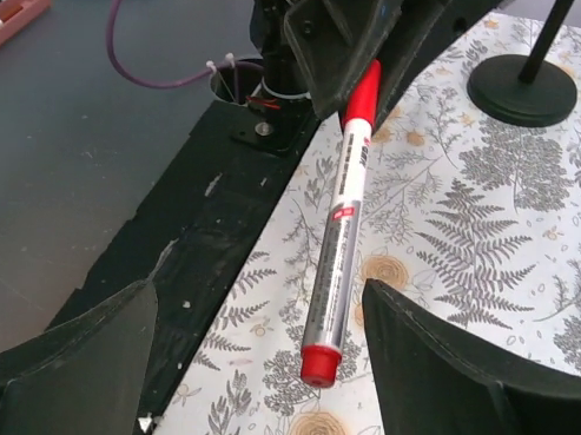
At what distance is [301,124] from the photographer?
0.505 meters

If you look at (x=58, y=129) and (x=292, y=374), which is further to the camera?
(x=58, y=129)

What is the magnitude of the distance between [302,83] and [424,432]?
45.1 cm

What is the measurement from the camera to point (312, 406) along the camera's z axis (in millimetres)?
328

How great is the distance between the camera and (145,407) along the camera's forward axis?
328 mm

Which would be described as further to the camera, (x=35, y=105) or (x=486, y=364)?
(x=35, y=105)

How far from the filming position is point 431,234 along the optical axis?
1.390 ft

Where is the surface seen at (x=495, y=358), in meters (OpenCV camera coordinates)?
(0.037, 0.026, 0.085)

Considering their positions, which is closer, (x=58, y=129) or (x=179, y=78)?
(x=58, y=129)

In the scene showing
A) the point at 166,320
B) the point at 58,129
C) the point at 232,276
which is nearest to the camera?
the point at 166,320

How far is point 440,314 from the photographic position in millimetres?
375

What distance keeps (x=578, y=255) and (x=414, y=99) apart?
236mm

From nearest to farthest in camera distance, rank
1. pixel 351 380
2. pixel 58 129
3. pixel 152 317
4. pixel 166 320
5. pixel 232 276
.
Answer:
pixel 152 317, pixel 351 380, pixel 166 320, pixel 232 276, pixel 58 129

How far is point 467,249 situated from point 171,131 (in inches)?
12.80

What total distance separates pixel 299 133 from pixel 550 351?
0.303 meters

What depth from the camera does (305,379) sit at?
0.368 ft

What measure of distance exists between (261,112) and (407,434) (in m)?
0.450

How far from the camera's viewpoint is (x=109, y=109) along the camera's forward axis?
53.2 centimetres

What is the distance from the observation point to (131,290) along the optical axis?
121mm

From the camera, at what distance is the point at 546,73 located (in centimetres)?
54.0

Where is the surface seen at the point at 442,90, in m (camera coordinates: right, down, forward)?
(0.176, -0.147, 0.551)

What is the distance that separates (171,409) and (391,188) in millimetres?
281

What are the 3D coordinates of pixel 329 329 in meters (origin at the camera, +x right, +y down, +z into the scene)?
(0.010, 0.028, 0.116)
